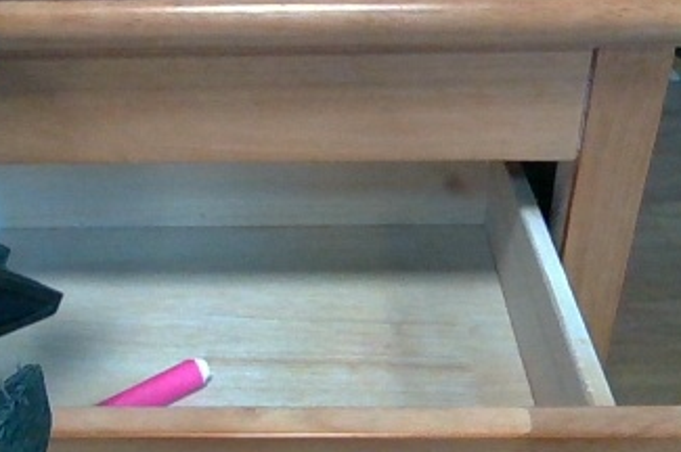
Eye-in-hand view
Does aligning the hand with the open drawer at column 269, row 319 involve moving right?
no
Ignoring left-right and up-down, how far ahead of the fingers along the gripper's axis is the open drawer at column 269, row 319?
31.6cm
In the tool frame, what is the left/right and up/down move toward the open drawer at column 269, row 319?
left 3.3cm, down 23.8cm
